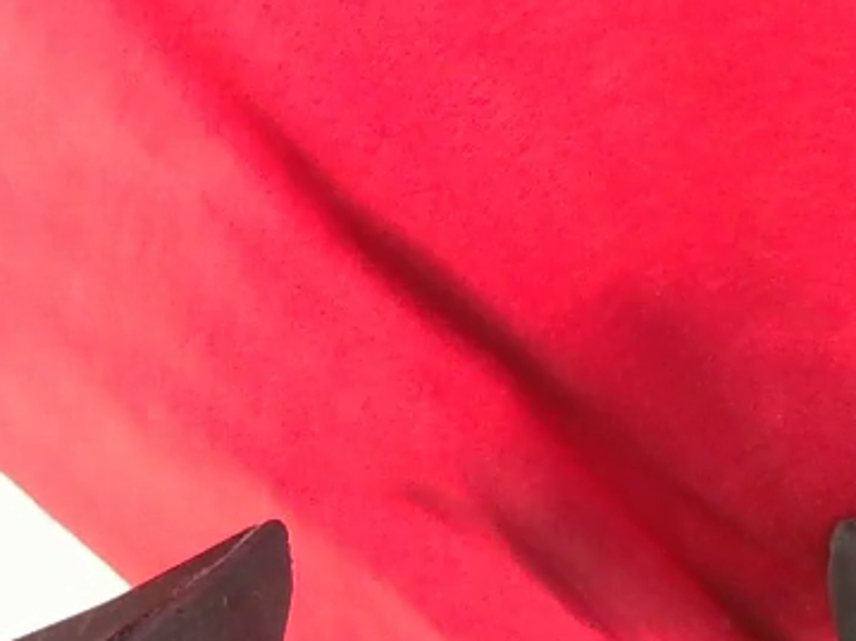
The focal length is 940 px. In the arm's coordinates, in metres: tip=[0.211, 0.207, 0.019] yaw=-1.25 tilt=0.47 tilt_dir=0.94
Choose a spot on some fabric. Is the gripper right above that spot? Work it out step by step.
Fabric: pixel (740, 134)
Spot straight below the gripper: (581, 504)
Error right in the picture ≈ 0.022 m
Error up in the picture ≈ 0.064 m
Picture right, in the arm's axes = (cos(yaw), sin(yaw)) = (cos(-1.25), sin(-1.25)) = (0.315, -0.949)
Picture up, in the arm's axes = (-sin(yaw), cos(yaw)) = (0.949, 0.315)
Move = error right × picture right + error up × picture up = 0.022 × (0.315, -0.949) + 0.064 × (0.949, 0.315) = (0.068, -0.001) m
Goal = tip + move = (0.211, 0.207) + (0.068, -0.001) = (0.279, 0.206) m
Length of the move = √(0.068² + (-0.001)²) = 0.068 m
Lined up (within 0.02 m)? 0.068 ≥ 0.02, so no
